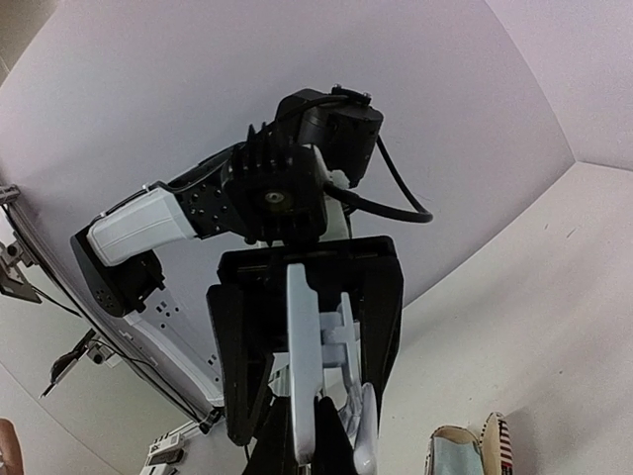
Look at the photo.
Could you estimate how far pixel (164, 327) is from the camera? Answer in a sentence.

Measured from the camera, pixel (164, 327) is 16.5 inches away.

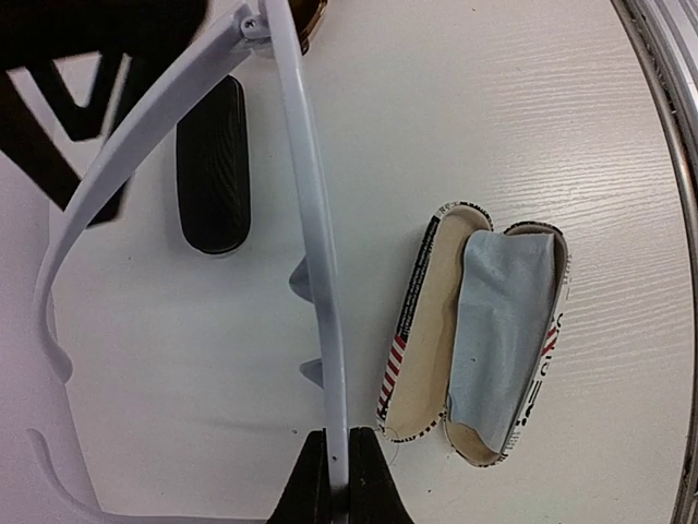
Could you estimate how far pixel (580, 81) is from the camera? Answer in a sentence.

Measured from the camera, pixel (580, 81) is 8.7 inches away.

